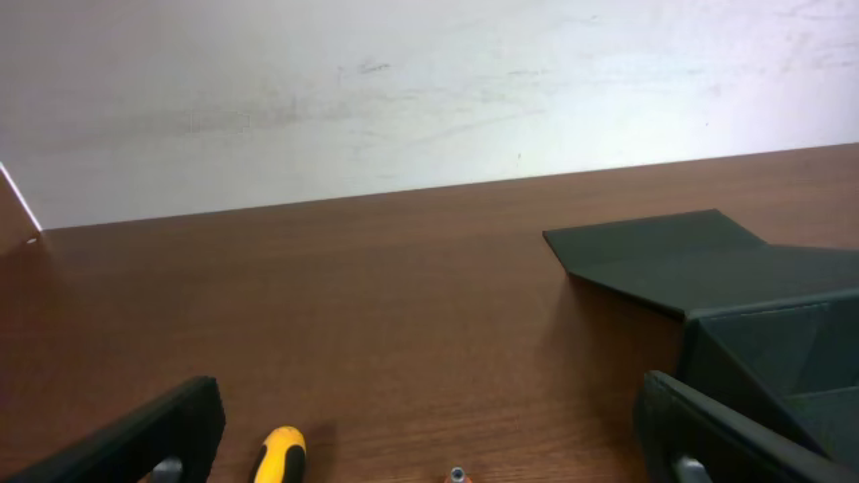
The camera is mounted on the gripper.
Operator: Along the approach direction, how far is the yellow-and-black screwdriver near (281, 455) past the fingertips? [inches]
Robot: 3.7 inches
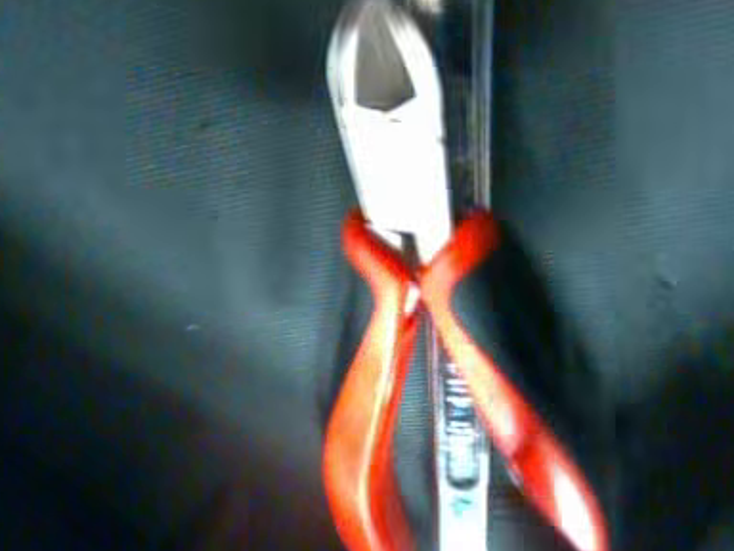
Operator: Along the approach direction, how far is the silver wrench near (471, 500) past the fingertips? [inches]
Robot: 0.9 inches
